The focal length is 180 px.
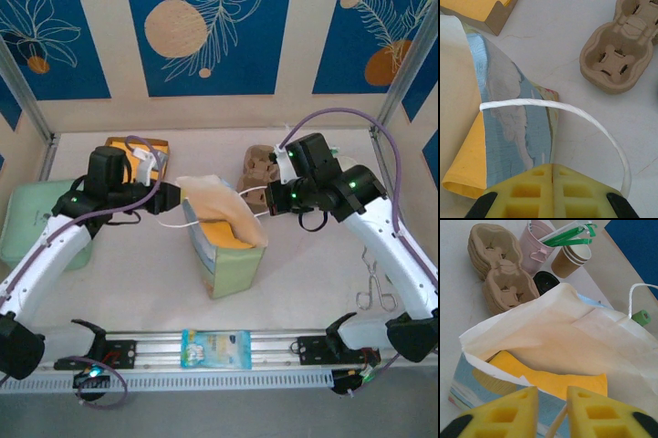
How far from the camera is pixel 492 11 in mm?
404

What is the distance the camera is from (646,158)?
33.0 centimetres

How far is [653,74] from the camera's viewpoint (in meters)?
0.351

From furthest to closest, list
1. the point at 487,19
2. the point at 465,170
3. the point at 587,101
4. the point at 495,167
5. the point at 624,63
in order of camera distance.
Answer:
the point at 487,19 → the point at 587,101 → the point at 624,63 → the point at 465,170 → the point at 495,167

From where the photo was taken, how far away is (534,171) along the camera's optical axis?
8.1 centimetres

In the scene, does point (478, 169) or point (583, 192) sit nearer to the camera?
point (583, 192)

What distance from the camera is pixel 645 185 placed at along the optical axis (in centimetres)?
32.4

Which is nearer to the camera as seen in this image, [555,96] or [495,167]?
[495,167]

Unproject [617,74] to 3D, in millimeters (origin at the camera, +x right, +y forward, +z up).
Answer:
(126, 328, 64)

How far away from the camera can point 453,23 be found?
156mm

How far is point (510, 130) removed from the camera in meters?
0.153

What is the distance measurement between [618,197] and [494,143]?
3.76 inches

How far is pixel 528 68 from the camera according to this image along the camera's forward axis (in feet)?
1.381

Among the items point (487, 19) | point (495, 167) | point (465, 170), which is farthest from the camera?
point (487, 19)

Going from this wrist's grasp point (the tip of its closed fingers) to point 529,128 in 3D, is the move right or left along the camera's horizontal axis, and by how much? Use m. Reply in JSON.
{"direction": "left", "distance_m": 0.022}

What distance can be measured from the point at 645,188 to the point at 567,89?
9.54 inches

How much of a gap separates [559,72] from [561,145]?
163 millimetres

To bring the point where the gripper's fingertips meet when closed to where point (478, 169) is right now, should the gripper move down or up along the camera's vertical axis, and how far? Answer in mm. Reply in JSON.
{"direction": "down", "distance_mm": 44}

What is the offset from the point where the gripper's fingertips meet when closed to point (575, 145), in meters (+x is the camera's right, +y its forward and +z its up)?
(0.053, 0.272, -0.042)

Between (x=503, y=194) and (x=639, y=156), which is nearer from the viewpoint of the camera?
(x=503, y=194)

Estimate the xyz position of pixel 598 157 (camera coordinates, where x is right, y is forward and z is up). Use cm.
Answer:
(9.7, 35.2, -9.6)

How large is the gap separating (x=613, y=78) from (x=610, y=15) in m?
0.165

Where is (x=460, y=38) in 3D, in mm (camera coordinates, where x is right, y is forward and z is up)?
(-86, 173, 68)

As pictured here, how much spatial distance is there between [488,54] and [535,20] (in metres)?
0.342

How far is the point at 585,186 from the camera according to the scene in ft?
0.230

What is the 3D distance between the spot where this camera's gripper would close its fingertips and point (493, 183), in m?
0.053
